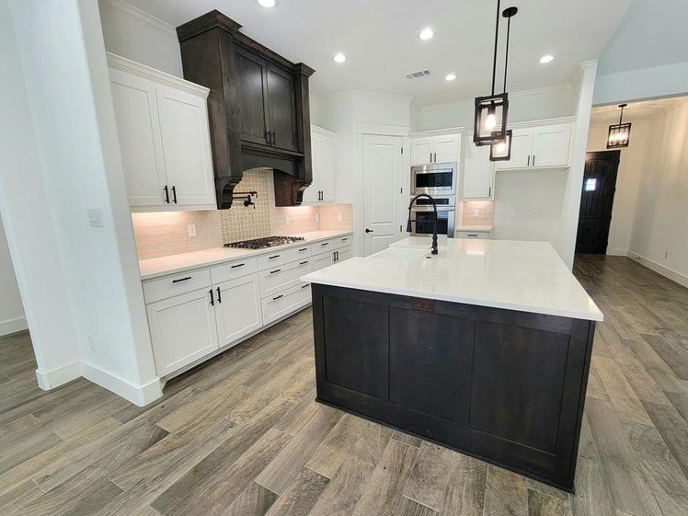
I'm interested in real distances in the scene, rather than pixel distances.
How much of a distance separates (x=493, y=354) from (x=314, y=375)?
4.96 feet

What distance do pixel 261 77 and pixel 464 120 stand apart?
342 cm

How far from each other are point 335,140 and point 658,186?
247 inches

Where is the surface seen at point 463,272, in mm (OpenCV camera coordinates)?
(780, 96, 1956)

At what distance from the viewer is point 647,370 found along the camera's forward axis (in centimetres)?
243

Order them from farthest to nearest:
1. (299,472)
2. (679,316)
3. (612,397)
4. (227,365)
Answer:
(679,316) → (227,365) → (612,397) → (299,472)

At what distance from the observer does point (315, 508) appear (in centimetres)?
144

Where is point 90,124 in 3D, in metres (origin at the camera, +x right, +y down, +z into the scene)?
(-1.59, -0.84, 1.94)

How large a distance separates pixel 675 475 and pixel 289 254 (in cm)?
328

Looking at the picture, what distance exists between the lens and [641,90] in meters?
3.64

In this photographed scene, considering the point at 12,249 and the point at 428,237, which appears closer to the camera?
the point at 12,249

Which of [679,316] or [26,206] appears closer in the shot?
[26,206]

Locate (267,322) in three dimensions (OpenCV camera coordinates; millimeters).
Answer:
(-827, 696, 3288)

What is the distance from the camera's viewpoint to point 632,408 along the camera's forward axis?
2009mm

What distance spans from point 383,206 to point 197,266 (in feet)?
10.3

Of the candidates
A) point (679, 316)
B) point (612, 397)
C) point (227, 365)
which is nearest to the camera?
point (612, 397)

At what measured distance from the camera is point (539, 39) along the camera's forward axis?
3.07 meters

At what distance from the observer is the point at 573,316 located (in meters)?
1.27

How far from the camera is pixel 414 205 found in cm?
502

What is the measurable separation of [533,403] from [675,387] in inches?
67.6

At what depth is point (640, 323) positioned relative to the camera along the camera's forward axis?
331 centimetres

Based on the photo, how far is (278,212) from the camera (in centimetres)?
418

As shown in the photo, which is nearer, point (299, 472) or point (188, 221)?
point (299, 472)
